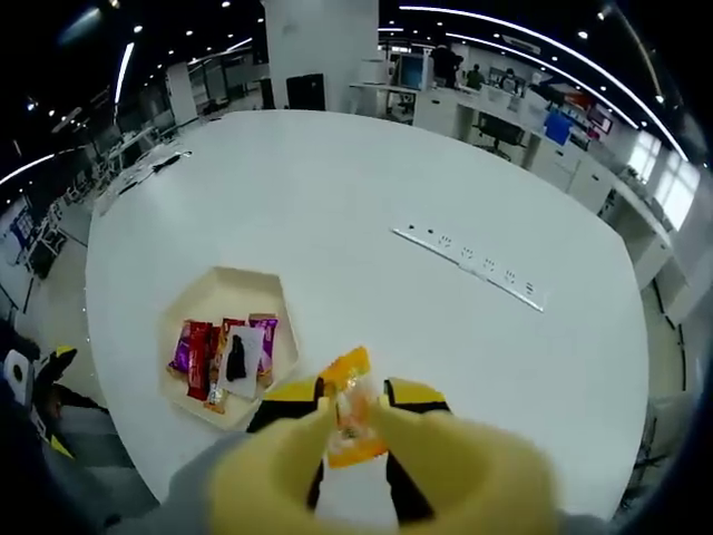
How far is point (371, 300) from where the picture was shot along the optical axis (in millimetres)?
300

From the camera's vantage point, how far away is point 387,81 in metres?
1.817

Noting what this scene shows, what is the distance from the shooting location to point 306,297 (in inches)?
11.94

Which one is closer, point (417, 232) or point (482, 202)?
point (417, 232)

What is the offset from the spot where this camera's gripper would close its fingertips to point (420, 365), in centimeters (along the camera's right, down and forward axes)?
(6.4, 5.3, 11.7)

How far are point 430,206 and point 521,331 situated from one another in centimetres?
28.2

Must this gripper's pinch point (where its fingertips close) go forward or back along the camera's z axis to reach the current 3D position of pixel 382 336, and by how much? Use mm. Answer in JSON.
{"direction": "forward", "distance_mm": 142}

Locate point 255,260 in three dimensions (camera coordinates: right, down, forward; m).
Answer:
(-0.154, -0.016, 0.344)

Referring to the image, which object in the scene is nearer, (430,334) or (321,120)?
(430,334)

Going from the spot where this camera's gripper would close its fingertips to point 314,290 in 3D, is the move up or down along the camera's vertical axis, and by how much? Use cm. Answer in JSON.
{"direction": "up", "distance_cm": 2.9}

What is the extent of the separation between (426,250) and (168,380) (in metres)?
0.413

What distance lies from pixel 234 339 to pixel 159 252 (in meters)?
0.324

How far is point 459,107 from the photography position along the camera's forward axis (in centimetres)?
156.1

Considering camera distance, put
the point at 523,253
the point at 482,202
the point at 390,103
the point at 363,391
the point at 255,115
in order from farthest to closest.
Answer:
the point at 390,103 → the point at 255,115 → the point at 482,202 → the point at 523,253 → the point at 363,391

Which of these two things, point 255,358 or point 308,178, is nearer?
point 255,358

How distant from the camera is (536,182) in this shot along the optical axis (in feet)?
1.802

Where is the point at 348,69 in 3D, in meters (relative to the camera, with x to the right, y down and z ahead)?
(-0.070, -2.216, 1.886)

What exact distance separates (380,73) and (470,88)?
10.446ft

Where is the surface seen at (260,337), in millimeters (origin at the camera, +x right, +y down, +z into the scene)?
(-104, 73, 236)

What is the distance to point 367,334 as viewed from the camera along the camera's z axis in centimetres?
27.0

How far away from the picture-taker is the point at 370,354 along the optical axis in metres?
0.255

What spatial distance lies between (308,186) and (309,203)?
0.065 metres

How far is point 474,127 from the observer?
2.235m

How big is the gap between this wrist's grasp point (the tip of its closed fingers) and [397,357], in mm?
137

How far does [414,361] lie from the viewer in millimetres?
248

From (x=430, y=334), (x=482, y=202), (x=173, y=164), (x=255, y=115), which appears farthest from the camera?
(x=255, y=115)

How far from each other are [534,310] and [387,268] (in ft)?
0.804
